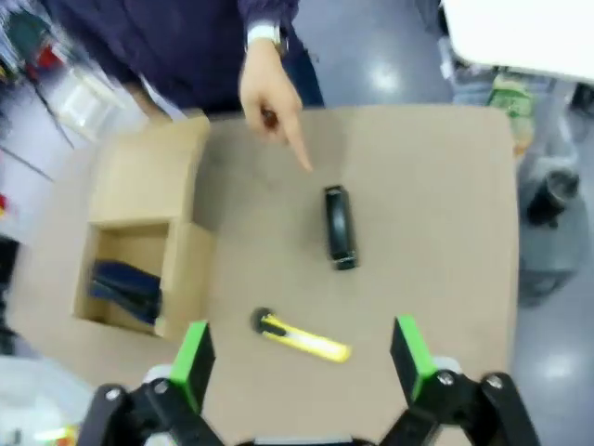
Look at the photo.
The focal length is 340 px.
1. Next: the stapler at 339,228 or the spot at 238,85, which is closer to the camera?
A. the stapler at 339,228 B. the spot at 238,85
A. the stapler at 339,228
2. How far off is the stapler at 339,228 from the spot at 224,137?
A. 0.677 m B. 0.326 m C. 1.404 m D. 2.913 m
B. 0.326 m
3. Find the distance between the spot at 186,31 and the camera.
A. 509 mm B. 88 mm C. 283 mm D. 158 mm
A. 509 mm
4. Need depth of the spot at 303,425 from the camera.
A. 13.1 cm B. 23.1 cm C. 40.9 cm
C. 40.9 cm
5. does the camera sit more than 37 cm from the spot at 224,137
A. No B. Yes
B. Yes
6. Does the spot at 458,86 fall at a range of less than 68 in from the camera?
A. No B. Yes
B. Yes
